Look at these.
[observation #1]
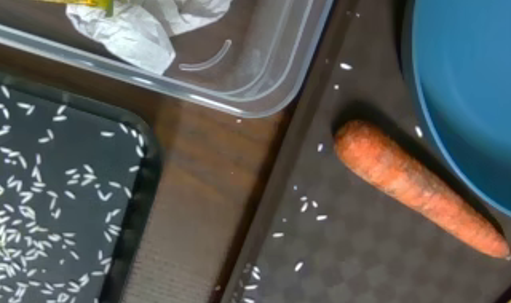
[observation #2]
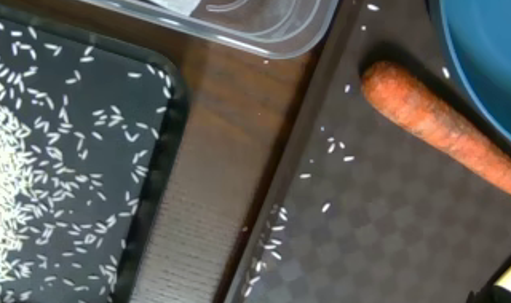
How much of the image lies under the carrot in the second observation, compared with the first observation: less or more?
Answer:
More
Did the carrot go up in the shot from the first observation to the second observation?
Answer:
Yes
